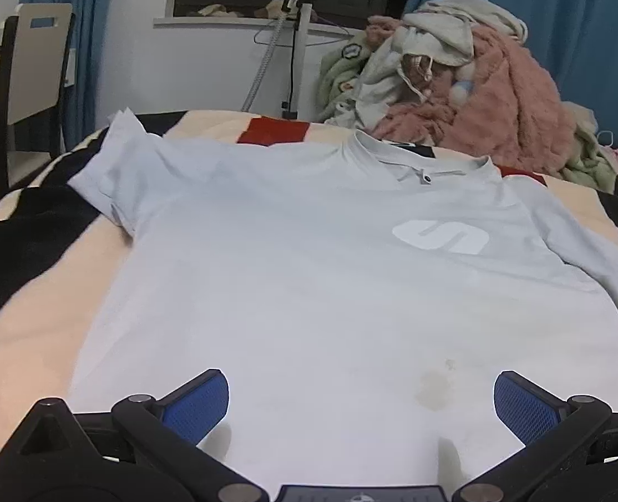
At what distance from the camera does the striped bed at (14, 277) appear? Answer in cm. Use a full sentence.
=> The striped bed at (14, 277) has a depth from the camera of 24.5 centimeters.
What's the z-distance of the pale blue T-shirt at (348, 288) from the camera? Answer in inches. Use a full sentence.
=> Seen from the camera, the pale blue T-shirt at (348, 288) lies at a depth of 11.9 inches.
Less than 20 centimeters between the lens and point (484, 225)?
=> no
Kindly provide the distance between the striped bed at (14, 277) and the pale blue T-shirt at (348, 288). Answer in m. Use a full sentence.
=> Between the striped bed at (14, 277) and the pale blue T-shirt at (348, 288), the distance is 0.251 meters.
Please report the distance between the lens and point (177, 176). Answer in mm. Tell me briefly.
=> The z-distance from the camera to point (177, 176) is 382 millimeters.
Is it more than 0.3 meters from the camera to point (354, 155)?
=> yes
